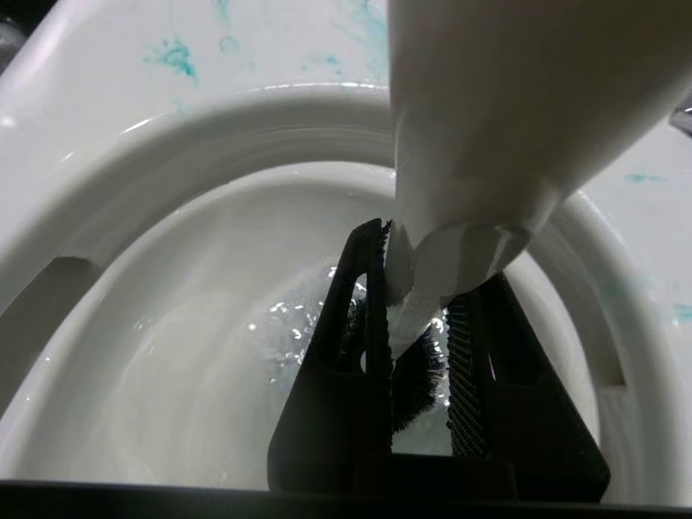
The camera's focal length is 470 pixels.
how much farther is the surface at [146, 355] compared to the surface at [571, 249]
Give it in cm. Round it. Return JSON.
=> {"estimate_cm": 9}
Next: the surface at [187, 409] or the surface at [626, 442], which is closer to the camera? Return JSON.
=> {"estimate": "surface at [626, 442]"}
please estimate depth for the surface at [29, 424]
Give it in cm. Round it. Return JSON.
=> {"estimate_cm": 25}
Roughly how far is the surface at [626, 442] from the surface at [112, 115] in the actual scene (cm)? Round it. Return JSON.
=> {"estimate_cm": 26}
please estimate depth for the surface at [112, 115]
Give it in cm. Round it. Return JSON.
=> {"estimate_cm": 20}
